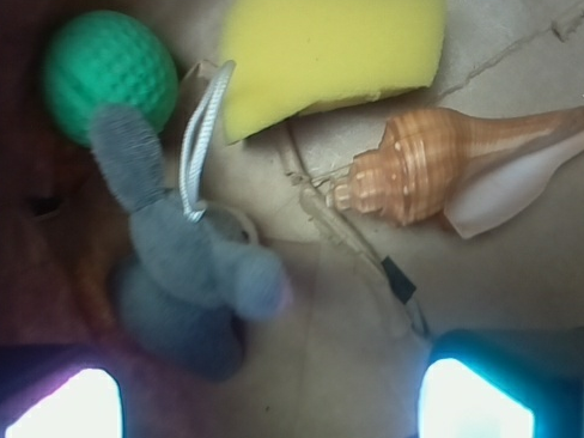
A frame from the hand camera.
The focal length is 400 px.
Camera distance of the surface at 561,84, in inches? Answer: about 4.3 in
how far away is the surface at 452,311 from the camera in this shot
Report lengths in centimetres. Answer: about 12.2 cm
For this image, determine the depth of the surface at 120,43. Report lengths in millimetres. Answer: about 101 mm
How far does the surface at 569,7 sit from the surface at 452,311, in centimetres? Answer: about 9.1 cm
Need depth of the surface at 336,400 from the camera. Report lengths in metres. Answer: about 0.131 m
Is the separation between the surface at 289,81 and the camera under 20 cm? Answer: yes
